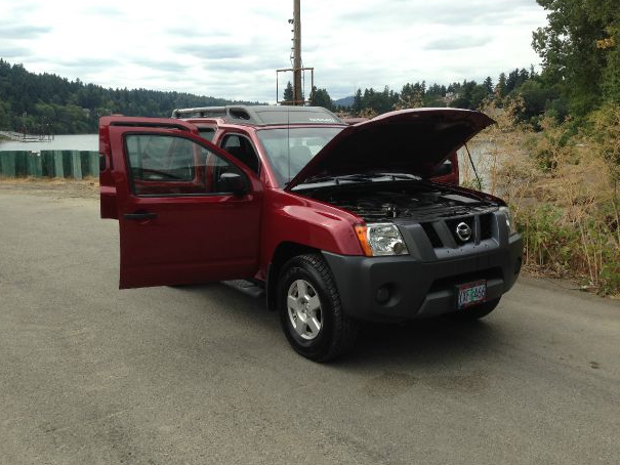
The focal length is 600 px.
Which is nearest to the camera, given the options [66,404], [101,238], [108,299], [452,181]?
[66,404]

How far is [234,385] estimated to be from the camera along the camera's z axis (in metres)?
3.97

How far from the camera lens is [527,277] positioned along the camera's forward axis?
6.84m

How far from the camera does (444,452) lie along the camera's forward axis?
123 inches

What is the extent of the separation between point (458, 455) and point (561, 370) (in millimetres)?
1498

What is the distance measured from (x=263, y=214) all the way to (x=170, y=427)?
6.21 feet

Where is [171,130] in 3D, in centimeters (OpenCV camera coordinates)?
(-107, -79, 459)

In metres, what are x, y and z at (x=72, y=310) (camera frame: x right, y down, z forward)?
(-2.25, 0.74, 5.63)

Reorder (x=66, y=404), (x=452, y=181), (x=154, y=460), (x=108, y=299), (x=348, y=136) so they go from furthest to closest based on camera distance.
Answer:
1. (x=452, y=181)
2. (x=108, y=299)
3. (x=348, y=136)
4. (x=66, y=404)
5. (x=154, y=460)

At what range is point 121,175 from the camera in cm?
438

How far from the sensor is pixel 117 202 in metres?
4.35

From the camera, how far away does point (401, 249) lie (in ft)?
12.9

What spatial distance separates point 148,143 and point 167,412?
6.69 ft

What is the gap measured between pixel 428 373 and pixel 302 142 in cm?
240

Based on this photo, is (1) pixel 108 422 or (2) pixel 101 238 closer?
(1) pixel 108 422

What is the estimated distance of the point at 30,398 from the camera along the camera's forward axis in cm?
377

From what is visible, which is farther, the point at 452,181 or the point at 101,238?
the point at 101,238

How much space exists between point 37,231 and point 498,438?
8.67 metres

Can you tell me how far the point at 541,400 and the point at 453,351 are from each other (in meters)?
0.93

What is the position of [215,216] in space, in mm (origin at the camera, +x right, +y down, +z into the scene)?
(-731, -123, 4614)

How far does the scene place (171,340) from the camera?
4880 millimetres

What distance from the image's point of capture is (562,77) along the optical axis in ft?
125

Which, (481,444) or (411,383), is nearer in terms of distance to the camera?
(481,444)
